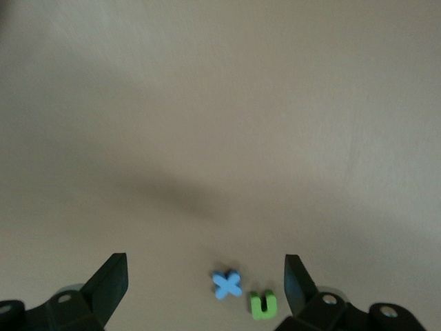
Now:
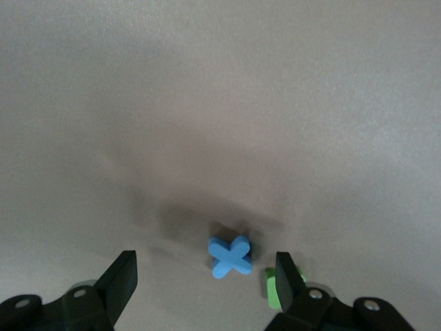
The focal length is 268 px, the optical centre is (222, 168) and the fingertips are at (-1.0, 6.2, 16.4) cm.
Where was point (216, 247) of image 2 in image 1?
[218, 277]
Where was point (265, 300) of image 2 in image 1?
[250, 314]
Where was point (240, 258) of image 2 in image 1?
[234, 285]
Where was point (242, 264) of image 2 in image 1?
[235, 289]
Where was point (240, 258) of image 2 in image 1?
[233, 285]
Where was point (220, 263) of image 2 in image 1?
[220, 288]
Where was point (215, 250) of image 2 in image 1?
[217, 280]
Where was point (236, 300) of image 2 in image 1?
[231, 314]
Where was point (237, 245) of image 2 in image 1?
[231, 276]
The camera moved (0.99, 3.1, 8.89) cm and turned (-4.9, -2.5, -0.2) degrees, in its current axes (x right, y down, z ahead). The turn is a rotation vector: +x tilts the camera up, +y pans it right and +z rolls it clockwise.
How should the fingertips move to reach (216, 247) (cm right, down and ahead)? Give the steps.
Same point in image 1: (218, 277)
Lens distortion: small
With the camera's turn undone = (218, 277) rotated by (4.9, 2.5, 0.2) degrees = (229, 251)
Shift in x = 229 − 216 = 13 px
Pixels from centre = 229 − 222 = 7 px
Depth = (focal length × move right − pixels from centre × move ahead) ÷ shift = (268 × 0.99 − 7 × 8.89) ÷ 13 = (265.32 − 62.23) ÷ 13 = 203.09 ÷ 13 = 15.6 cm
Right of the camera = (x − centre x) × depth ÷ focal length = (216 − 222) × 15.6 ÷ 268 = -0.3 cm
Down from the camera = (y − centre y) × depth ÷ focal length = (247 − 168) × 15.6 ÷ 268 = 4.6 cm
Offset = (right, down, depth) − fingertips = (-0.3, 4.6, 15.6) − (-1.0, 6.2, 16.4) = (0.7, -1.6, -0.8) cm
Between the fingers? maybe
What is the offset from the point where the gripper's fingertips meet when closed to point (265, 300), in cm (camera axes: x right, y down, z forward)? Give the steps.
Same point in image 1: (250, 314)
Lens distortion: small, but the point shifts too little to triangulate reliably
Depth ≈ 17.2 cm
Right of the camera = (x − centre x) × depth ÷ focal length = (265 − 222) × 17.2 ÷ 268 = 2.8 cm
Down from the camera = (y − centre y) × depth ÷ focal length = (300 − 168) × 17.2 ÷ 268 = 8.5 cm
Offset = (right, down, depth) − fingertips = (2.8, 8.5, 17.2) − (-1.0, 6.2, 16.4) = (3.8, 2.3, 0.8) cm
Between the fingers? no
